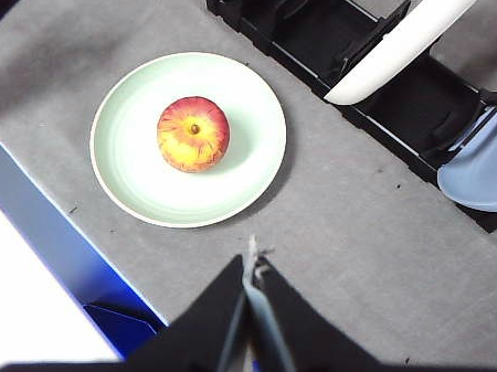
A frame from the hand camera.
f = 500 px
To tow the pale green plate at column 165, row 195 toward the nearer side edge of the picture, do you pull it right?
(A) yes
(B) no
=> B
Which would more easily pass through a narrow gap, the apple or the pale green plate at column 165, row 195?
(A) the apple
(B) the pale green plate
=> A
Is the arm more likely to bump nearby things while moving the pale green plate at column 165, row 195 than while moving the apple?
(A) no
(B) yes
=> B
